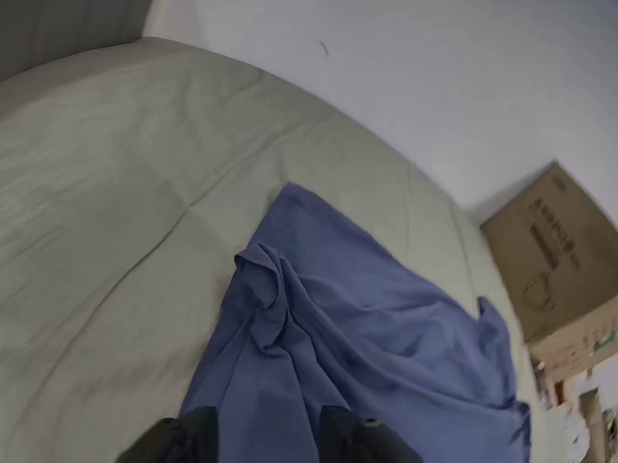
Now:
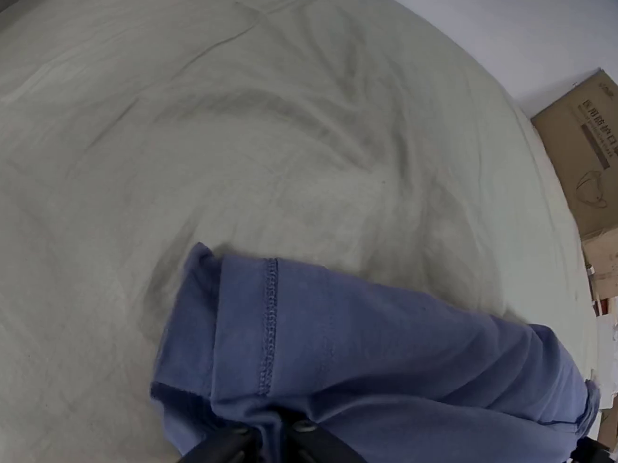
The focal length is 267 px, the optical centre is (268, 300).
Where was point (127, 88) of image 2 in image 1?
[42, 352]
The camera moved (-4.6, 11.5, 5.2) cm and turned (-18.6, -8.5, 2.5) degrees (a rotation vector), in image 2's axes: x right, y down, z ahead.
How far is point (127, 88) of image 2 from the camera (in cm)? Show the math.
In image 1: (42, 352)
Lens distortion: too large to triangulate
Depth: about 10.8 cm
